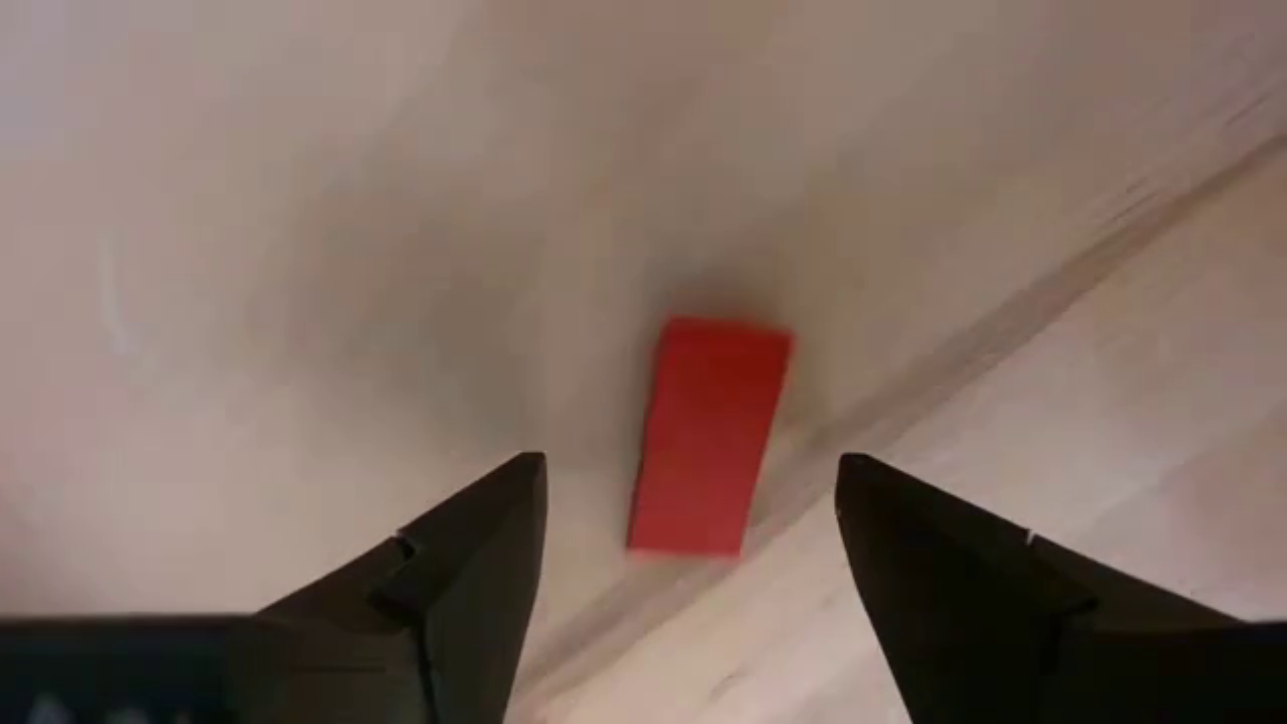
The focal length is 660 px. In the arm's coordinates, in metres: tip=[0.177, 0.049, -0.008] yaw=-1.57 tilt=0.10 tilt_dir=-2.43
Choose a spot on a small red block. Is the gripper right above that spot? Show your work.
Small red block: pixel (708, 435)
Where the gripper would land: (695, 461)
Offset right in the picture ≈ 0.002 m
Offset up in the picture ≈ 0.005 m
Picture right, in the arm's axes = (cos(yaw), sin(yaw)) = (cos(-1.57), sin(-1.57)) = (0.001, -1.000)
Picture up, in the arm's axes = (-sin(yaw), cos(yaw)) = (1.000, 0.001)
Move = offset right × picture right + offset up × picture up = 0.002 × (0.001, -1.000) + 0.005 × (1.000, 0.001) = (0.005, -0.002) m
Target = tip + move = (0.177, 0.049) + (0.005, -0.002) = (0.182, 0.047) m
Length of the move = √(0.005² + (-0.002)²) = 0.005 m
Lined up (within 0.02 m)? 0.005 < 0.02, so yes
